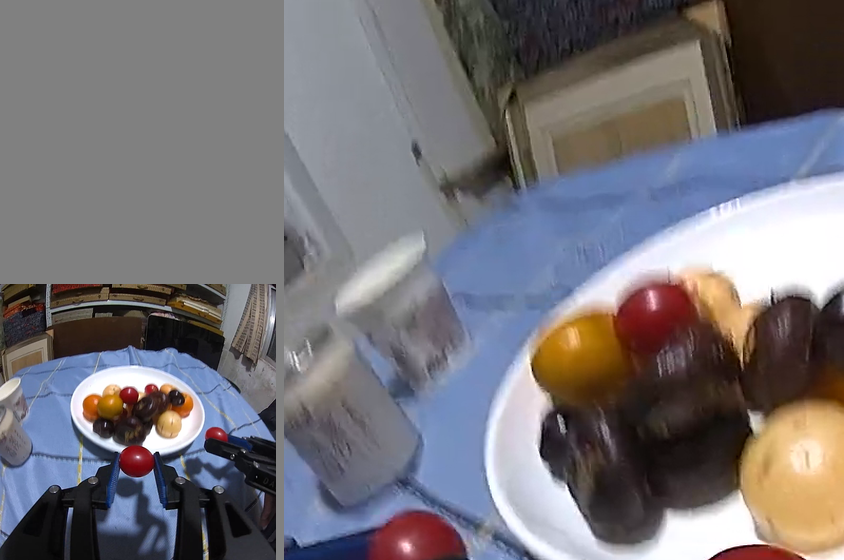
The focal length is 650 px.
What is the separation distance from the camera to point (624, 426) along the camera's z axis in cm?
20.3

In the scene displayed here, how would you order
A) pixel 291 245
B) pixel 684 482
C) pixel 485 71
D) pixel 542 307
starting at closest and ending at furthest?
pixel 684 482 → pixel 542 307 → pixel 291 245 → pixel 485 71

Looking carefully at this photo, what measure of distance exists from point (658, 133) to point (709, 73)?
18.3 cm

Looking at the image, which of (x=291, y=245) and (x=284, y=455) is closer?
(x=284, y=455)

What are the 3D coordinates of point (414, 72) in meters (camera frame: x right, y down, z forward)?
(-0.405, -0.537, 1.584)

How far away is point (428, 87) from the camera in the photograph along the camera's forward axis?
5.299ft

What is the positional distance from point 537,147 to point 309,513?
1.358 metres

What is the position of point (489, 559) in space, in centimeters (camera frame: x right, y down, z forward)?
(-3.5, 11.1, 25.0)

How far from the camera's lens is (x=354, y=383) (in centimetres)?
33.7

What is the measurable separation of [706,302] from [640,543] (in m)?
0.105

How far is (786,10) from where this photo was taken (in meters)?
1.174

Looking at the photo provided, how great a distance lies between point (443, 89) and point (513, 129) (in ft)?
0.718

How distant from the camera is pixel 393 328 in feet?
1.335

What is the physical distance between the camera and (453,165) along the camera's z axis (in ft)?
5.458

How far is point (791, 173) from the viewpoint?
46.6cm

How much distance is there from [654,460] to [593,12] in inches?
60.39

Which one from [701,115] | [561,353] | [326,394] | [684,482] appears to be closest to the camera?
[684,482]

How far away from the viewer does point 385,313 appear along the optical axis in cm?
40.2

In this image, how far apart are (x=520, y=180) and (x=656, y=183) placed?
3.806ft

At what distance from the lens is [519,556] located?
0.242m

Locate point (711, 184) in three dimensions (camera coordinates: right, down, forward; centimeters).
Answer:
(11.5, -8.0, 51.6)

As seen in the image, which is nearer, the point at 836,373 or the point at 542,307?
the point at 836,373

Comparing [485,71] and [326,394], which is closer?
[326,394]
